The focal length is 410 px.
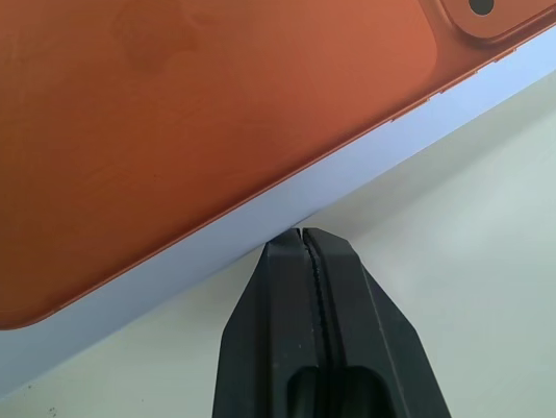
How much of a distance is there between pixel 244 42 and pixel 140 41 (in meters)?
0.023

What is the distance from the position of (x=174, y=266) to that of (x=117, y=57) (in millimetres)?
48

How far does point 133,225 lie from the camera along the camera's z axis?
9.1 centimetres

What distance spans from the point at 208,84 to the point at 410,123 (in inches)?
1.81

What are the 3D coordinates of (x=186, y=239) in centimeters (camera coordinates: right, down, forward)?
(-1.9, 0.6, 8.6)

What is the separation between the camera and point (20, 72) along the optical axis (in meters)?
0.089

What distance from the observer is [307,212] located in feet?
0.293

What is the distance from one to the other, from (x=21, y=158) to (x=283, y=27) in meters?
0.066

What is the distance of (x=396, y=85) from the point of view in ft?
0.321

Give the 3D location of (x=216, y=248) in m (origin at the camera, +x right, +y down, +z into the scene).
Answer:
(-0.013, 0.008, 0.086)

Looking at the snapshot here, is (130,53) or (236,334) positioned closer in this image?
(236,334)

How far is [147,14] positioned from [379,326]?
8.0cm

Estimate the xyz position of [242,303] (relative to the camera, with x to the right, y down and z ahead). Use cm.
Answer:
(-0.6, 1.7, 7.3)

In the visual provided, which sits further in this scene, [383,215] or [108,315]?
[383,215]

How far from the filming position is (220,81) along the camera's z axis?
0.094 meters

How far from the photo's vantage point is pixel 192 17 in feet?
0.300

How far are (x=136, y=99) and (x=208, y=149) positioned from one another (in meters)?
0.020

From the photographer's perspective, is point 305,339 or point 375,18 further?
point 375,18

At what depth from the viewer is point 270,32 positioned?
9.5 cm

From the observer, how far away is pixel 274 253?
81 millimetres

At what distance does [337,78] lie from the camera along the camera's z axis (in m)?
0.096
